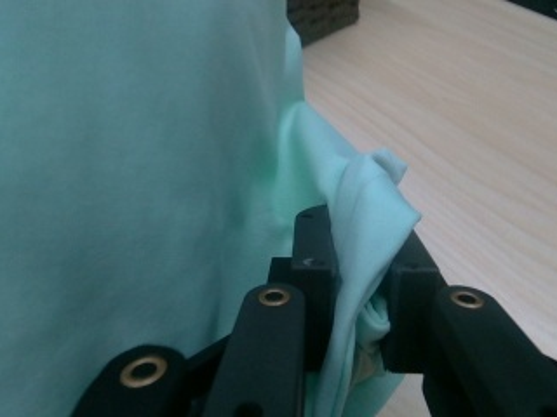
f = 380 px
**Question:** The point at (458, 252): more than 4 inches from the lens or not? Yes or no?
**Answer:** Yes

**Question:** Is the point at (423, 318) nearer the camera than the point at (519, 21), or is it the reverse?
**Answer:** The point at (423, 318)

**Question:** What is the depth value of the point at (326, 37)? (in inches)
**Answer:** 14.1 inches

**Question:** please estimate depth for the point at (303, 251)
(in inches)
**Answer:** 3.1 inches

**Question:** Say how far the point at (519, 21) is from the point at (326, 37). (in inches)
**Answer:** 7.6 inches

